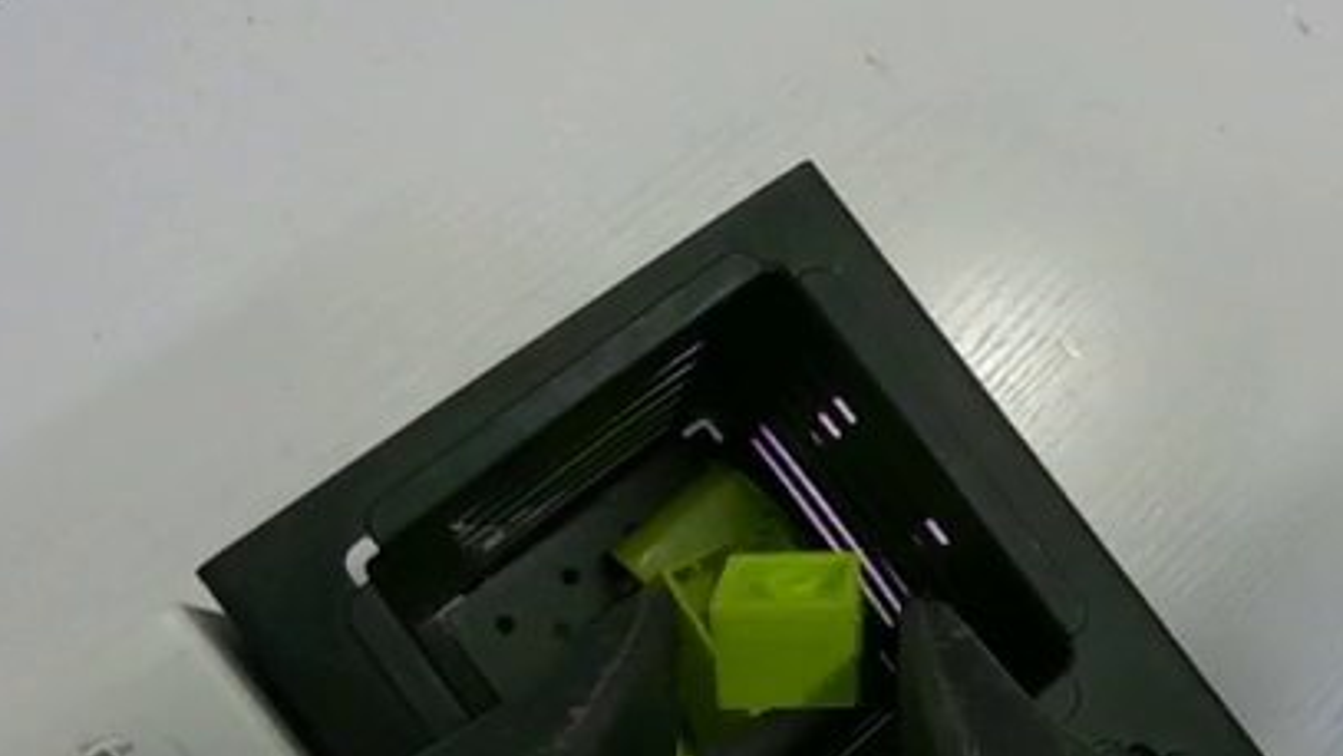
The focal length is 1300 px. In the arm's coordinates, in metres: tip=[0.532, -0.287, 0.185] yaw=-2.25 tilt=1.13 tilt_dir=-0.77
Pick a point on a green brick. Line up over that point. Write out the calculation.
Green brick: at (786, 612)
Spot straight below the gripper: (781, 627)
Offset right in the picture ≈ -0.001 m
Offset up in the picture ≈ 0.001 m
Picture right, in the arm's axes = (cos(yaw), sin(yaw)) = (cos(-2.25), sin(-2.25)) = (-0.628, -0.778)
Picture up, in the arm's axes = (-sin(yaw), cos(yaw)) = (0.778, -0.628)
Move = offset right × picture right + offset up × picture up = -0.001 × (-0.628, -0.778) + 0.001 × (0.778, -0.628) = (0.001, 0.000) m
Target = tip + move = (0.532, -0.287) + (0.001, 0.000) = (0.533, -0.287) m
Length of the move = √(0.001² + 0.000²) = 0.001 m
Already lined up (within 0.02 m)? 0.001 < 0.02, so yes
